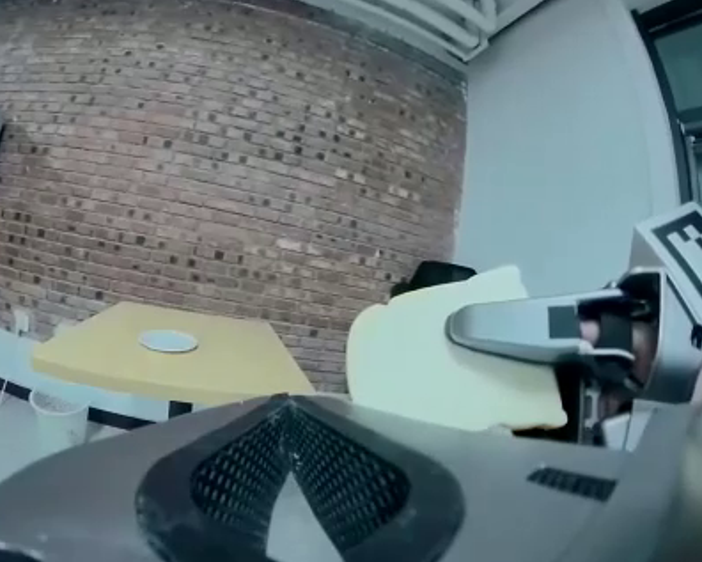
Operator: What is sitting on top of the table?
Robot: A white round plate is on the table.
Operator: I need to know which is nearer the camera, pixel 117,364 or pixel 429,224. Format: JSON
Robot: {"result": "pixel 117,364"}
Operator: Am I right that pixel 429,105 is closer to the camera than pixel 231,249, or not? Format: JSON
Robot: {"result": false}
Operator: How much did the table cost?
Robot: Can't tell from the photo.
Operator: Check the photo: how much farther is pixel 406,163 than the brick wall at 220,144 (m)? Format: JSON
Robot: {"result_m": 0.4}
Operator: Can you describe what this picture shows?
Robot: A robotic gripper holds what looks like a slice of bread in a room with a brick wall, a yellowish table with a plate on it and a bin on the floor.
